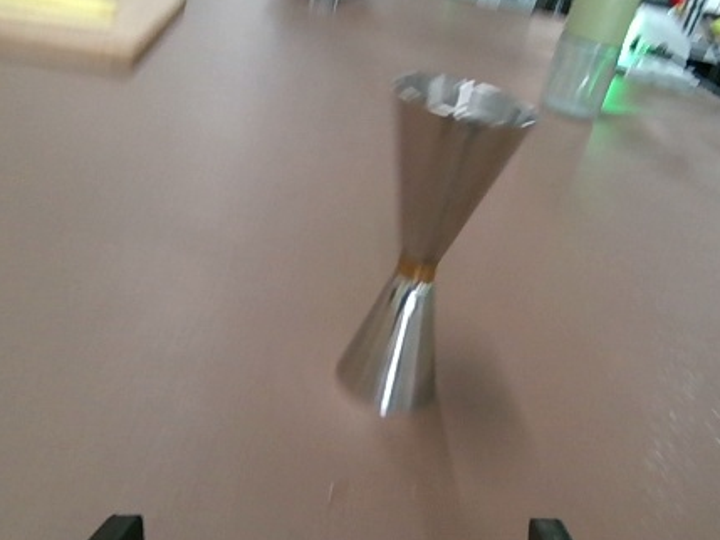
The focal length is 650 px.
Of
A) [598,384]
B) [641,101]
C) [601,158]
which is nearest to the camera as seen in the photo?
[598,384]

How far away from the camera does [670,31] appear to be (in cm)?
111.4

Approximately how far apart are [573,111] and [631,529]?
621 millimetres

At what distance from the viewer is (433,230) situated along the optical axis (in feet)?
0.703

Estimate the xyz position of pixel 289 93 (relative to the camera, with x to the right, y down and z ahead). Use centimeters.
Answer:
(-6.3, -15.9, 59.0)

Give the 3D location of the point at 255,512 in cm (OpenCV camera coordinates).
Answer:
(-3.1, 7.2, 19.2)

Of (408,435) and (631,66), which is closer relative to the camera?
(408,435)

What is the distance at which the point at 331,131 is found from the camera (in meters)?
0.519

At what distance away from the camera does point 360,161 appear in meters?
0.470

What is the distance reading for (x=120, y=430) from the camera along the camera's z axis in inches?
8.24

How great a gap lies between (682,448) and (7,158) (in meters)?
0.367

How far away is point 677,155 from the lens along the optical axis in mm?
697

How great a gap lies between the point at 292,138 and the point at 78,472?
1.094ft

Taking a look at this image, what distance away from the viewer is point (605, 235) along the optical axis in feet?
1.469

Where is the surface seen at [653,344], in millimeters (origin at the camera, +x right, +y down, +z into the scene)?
(151, 38, 327)

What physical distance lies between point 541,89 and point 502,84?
69 mm

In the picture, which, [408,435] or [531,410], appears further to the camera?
[531,410]

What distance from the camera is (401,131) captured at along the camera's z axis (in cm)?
20.5

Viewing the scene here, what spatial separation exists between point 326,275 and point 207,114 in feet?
0.757

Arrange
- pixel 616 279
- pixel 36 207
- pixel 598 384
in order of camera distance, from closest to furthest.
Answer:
pixel 598 384 < pixel 36 207 < pixel 616 279

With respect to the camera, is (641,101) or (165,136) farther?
(641,101)

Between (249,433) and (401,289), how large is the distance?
0.073 m

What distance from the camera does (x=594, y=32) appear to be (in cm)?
71.0
